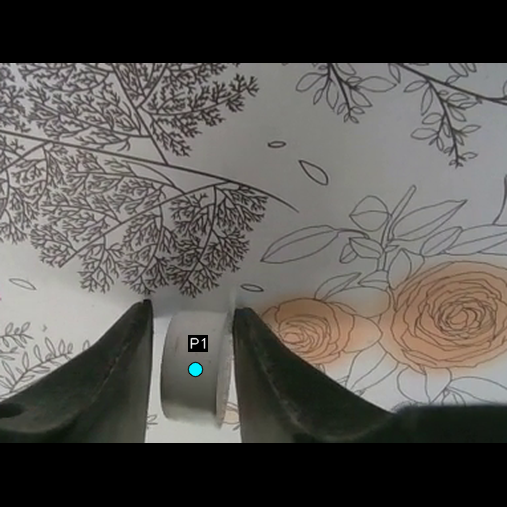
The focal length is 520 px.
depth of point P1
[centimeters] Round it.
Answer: 14 cm
